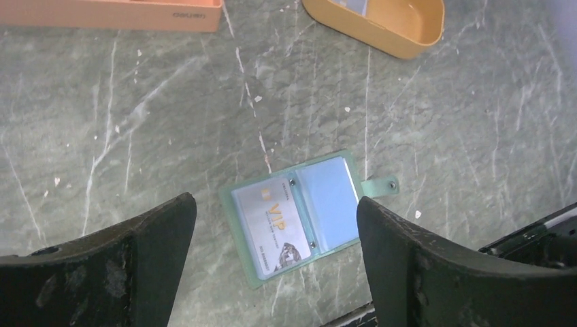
vector from the fingertips to the white VIP credit card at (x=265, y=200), camera axes (x right, y down, z forward), in millimeters?
Answer: -16, 19, 152
